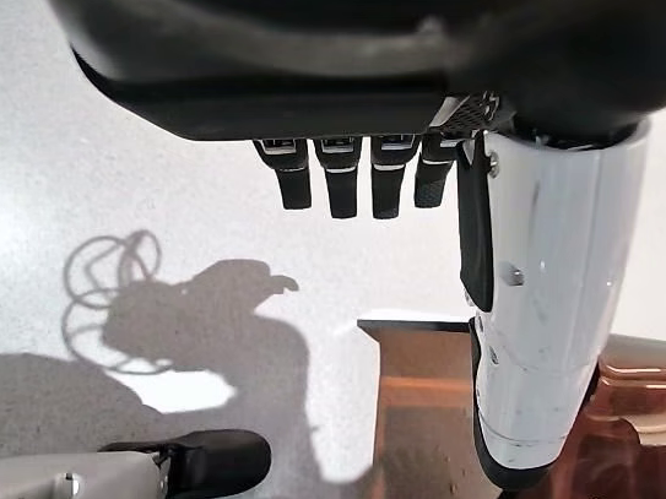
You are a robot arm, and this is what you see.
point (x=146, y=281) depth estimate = 49.7 centimetres
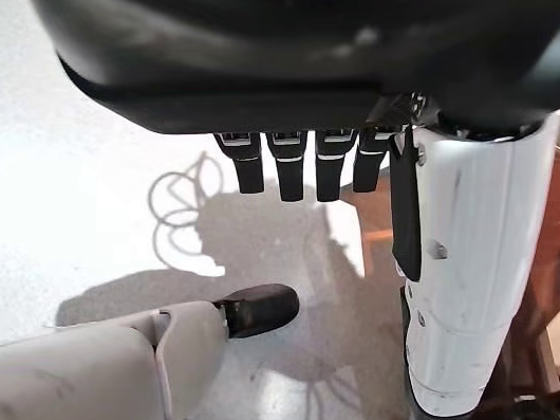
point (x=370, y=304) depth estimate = 51.4 centimetres
